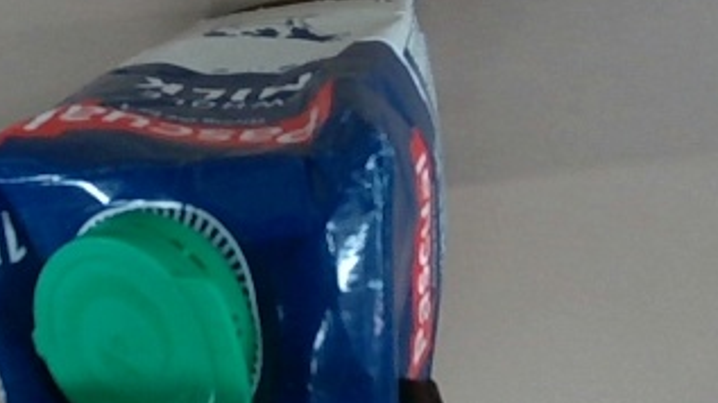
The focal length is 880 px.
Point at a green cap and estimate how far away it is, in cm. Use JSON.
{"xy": [143, 336], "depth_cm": 10.7}
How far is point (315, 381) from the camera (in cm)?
11.0
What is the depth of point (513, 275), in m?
0.328
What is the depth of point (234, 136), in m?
0.116
